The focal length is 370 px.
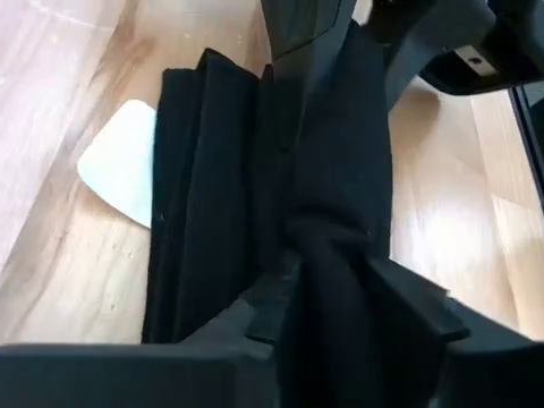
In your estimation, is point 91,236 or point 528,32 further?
point 528,32

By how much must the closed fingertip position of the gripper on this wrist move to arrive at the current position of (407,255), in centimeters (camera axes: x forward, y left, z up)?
(4.2, -4.0, -0.1)

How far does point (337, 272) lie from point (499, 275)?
120 millimetres

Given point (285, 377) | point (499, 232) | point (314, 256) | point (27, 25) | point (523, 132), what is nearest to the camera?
point (285, 377)

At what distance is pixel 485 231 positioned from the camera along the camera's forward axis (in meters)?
0.178

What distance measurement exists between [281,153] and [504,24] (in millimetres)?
109

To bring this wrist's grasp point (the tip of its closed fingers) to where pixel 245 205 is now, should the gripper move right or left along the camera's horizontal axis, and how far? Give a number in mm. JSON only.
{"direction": "left", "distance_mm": 25}

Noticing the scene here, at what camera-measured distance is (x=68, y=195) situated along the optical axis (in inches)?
4.25

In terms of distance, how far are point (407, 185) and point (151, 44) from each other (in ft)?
0.403

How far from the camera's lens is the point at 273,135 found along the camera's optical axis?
0.120 meters

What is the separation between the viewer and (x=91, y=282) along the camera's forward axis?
102 millimetres

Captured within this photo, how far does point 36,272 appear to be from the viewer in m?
0.098

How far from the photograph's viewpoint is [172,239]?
108mm

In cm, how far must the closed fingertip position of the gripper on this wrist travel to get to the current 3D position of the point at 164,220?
5.1

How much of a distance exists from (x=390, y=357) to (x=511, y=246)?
0.471ft

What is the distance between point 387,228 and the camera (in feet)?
0.342

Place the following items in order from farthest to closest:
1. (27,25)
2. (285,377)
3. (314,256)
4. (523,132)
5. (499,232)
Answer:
(523,132), (499,232), (27,25), (314,256), (285,377)

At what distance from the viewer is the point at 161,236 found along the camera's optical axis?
0.110 metres

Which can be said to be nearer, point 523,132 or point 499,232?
point 499,232

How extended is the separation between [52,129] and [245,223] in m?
0.064

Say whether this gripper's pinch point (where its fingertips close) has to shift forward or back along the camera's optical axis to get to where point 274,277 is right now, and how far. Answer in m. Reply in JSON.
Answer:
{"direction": "back", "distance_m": 0.025}

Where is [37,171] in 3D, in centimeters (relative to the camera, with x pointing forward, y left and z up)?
(10.7, 6.6, 0.9)

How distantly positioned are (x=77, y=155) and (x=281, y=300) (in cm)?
8.0

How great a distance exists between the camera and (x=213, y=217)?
0.371 ft

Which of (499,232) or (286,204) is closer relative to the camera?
(286,204)

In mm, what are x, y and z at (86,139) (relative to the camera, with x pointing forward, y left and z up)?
(116, 57, 20)

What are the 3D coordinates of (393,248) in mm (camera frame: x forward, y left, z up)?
(149, -51, -19)
